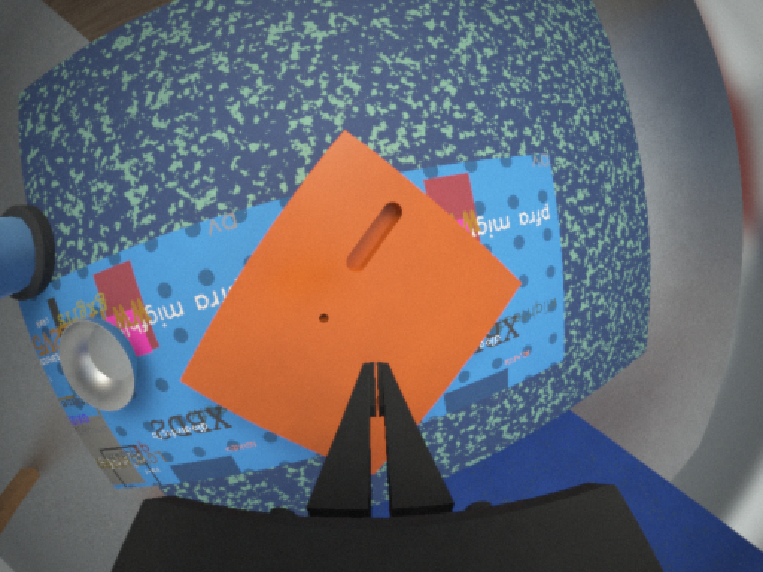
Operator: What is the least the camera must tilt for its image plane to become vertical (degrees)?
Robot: 71°
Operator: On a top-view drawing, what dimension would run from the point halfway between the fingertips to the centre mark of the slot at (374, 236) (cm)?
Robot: 4.8 cm
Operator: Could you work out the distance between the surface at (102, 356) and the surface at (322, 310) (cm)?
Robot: 21.9 cm
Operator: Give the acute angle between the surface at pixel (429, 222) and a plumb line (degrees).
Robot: 90°
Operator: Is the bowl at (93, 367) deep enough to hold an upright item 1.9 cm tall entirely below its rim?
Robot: yep
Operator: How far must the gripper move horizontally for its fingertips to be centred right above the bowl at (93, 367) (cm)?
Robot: 21.7 cm
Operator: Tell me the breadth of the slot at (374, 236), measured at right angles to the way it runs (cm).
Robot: 1.4 cm
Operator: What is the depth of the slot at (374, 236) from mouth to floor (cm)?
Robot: 1.5 cm
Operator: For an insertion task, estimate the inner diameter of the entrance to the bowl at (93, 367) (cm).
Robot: 8.0 cm
